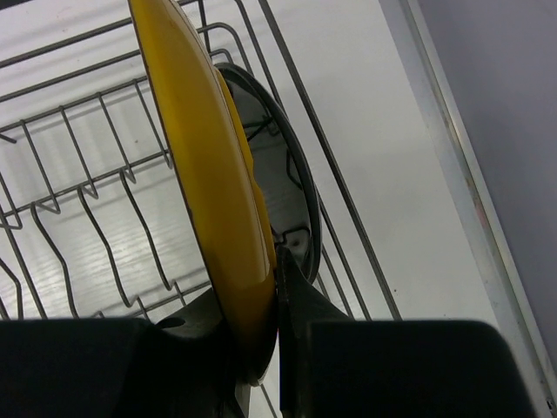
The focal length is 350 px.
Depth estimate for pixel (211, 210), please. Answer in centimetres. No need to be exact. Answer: 7 centimetres
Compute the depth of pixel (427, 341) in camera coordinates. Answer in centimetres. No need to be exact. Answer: 3 centimetres
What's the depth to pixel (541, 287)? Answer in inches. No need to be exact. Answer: 13 inches
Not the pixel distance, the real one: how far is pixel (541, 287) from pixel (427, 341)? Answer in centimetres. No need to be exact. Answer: 39 centimetres
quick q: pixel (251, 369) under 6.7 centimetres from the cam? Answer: nope
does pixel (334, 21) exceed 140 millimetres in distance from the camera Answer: yep
